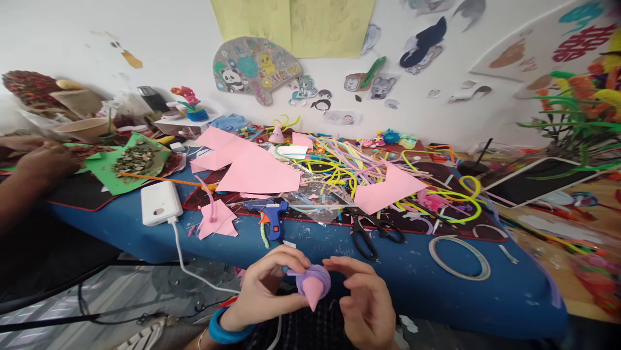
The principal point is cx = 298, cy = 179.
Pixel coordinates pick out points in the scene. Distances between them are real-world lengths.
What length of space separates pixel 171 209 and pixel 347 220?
39.5 centimetres

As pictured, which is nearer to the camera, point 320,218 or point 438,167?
point 320,218

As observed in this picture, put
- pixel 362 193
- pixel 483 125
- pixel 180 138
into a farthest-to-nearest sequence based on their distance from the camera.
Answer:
1. pixel 180 138
2. pixel 483 125
3. pixel 362 193

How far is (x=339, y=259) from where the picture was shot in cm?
18.6

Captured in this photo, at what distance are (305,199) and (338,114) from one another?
456 mm

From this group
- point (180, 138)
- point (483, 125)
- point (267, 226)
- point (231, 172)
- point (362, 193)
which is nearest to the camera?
point (267, 226)

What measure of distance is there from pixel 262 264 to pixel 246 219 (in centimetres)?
17.8

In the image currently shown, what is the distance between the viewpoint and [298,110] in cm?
59.5

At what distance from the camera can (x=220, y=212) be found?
0.350 m

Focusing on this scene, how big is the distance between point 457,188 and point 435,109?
0.349 m

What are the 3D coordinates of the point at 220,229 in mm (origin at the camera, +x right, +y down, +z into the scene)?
(-168, 143, 330)

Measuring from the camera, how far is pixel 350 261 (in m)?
0.185

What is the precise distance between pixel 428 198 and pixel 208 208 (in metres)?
0.502

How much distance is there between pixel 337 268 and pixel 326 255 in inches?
3.85

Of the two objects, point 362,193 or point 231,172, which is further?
point 231,172

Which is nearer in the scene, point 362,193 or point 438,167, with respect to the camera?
point 362,193

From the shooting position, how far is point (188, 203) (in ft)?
1.264

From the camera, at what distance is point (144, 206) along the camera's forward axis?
35.4 centimetres

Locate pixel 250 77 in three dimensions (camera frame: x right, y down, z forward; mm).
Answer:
(-167, -455, 523)

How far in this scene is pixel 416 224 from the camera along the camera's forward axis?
0.329m

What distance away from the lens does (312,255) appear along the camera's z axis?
0.290 metres

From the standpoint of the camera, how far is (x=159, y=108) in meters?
0.676

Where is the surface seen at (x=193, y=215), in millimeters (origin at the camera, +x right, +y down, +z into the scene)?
(-245, 113, 358)
